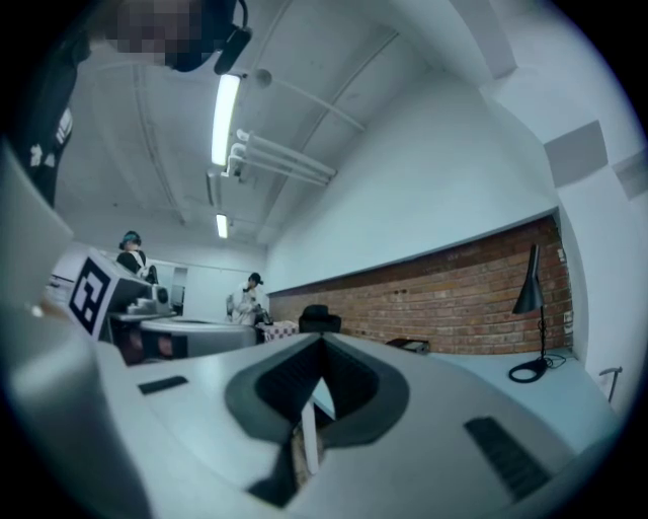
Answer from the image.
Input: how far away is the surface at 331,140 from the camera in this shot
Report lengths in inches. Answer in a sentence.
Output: The surface at 331,140 appears at a camera distance of 66.0 inches.
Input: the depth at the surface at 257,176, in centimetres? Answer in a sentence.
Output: The camera sees the surface at 257,176 at a depth of 233.7 centimetres.
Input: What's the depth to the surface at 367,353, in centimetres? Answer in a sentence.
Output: The surface at 367,353 appears at a camera distance of 8.6 centimetres.
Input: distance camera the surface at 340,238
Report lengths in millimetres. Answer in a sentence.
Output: In camera coordinates, the surface at 340,238 has a depth of 1568 millimetres.
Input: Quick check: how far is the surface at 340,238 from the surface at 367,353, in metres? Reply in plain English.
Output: Straight-line distance, the surface at 340,238 to the surface at 367,353: 1.513 metres.
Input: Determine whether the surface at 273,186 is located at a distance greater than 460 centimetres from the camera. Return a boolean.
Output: false
